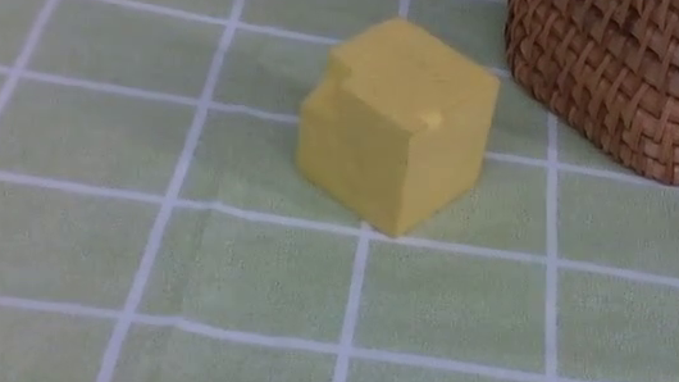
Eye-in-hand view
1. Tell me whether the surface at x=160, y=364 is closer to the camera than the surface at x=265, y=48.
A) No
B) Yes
B
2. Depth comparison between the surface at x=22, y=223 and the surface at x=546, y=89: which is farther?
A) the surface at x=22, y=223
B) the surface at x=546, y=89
B
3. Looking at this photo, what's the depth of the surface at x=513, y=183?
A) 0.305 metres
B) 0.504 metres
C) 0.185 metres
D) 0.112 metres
A
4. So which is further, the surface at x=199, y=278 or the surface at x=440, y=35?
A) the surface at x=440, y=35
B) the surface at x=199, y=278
A
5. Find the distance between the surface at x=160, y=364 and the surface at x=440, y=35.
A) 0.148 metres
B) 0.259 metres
A
